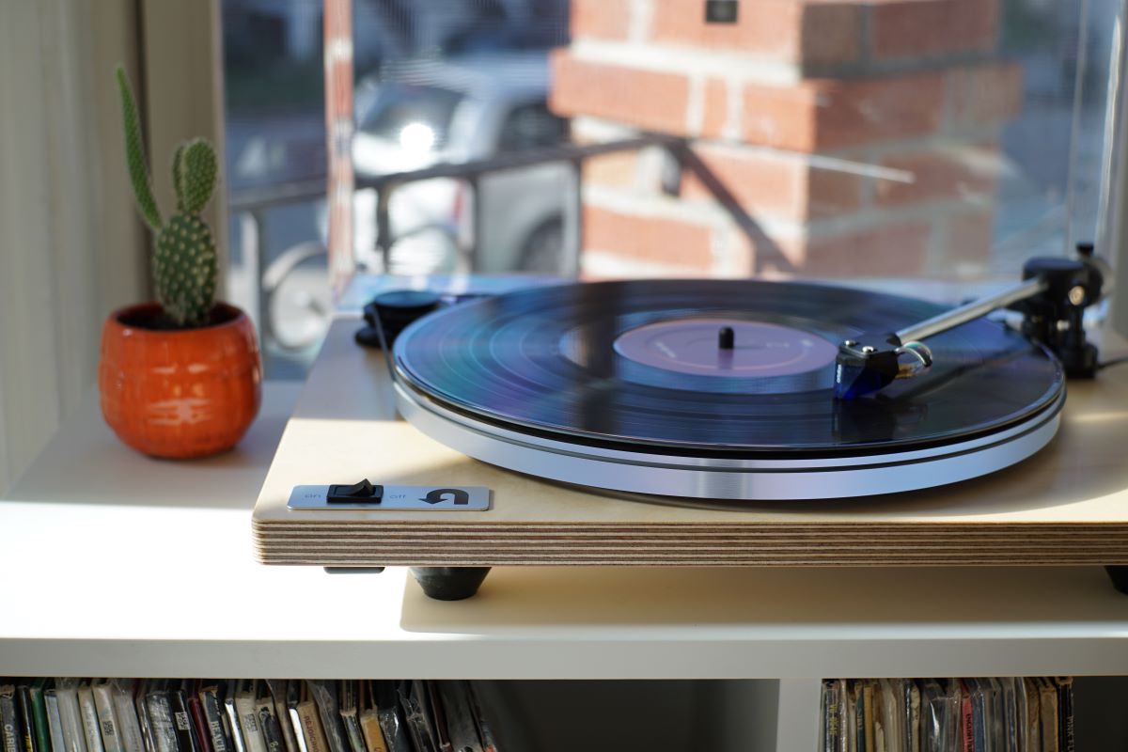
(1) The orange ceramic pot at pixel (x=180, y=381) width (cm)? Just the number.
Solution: 8.0
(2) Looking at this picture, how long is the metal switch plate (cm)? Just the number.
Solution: 7.9
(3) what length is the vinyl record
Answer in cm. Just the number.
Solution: 29.7
